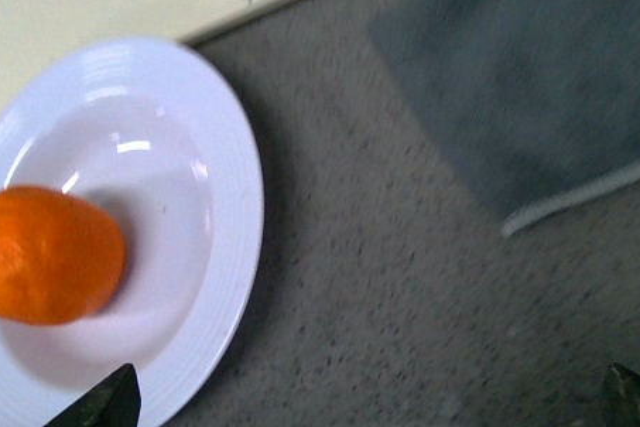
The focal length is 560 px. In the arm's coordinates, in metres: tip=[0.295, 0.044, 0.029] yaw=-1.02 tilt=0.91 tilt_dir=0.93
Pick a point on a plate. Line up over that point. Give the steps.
Plate: pixel (221, 190)
Going straight down, the gripper lands at: (484, 408)
Gap right in the picture ≈ -0.111 m
Gap up in the picture ≈ 0.101 m
Picture right, in the arm's axes = (cos(yaw), sin(yaw)) = (cos(-1.02), sin(-1.02)) = (0.523, -0.852)
Picture up, in the arm's axes = (-sin(yaw), cos(yaw)) = (0.852, 0.523)
Move = gap right · picture right + gap up · picture up = -0.111 · (0.523, -0.852) + 0.101 · (0.852, 0.523) = (0.028, 0.147) m
Target = tip + move = (0.295, 0.044) + (0.028, 0.147) = (0.323, 0.191) m
Length of the move = √(0.028² + 0.147²) = 0.150 m
Lined up before the move (within 0.02 m)? 0.150 ≥ 0.02, so no
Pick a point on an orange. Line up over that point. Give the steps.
Orange: pixel (41, 256)
Going straight down, the gripper lands at: (484, 408)
Gap right in the picture ≈ -0.185 m
Gap up in the picture ≈ 0.066 m
Picture right, in the arm's axes = (cos(yaw), sin(yaw)) = (cos(-1.02), sin(-1.02)) = (0.523, -0.852)
Picture up, in the arm's axes = (-sin(yaw), cos(yaw)) = (0.852, 0.523)
Move = gap right · picture right + gap up · picture up = -0.185 · (0.523, -0.852) + 0.066 · (0.852, 0.523) = (-0.041, 0.192) m
Target = tip + move = (0.295, 0.044) + (-0.041, 0.192) = (0.254, 0.236) m
Length of the move = √((-0.041)² + 0.192²) = 0.196 m
Lined up before the move (within 0.02 m)? 0.196 ≥ 0.02, so no
